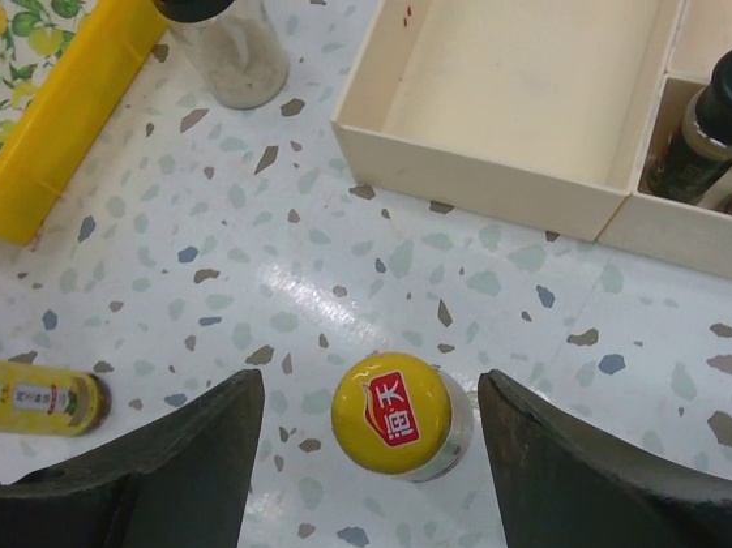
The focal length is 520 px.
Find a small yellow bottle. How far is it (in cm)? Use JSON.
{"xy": [402, 416], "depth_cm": 13.5}
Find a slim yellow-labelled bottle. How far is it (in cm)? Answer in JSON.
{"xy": [4, 397], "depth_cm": 26.9}
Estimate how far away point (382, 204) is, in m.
0.36
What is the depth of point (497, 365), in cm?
32.2
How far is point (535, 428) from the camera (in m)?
0.10
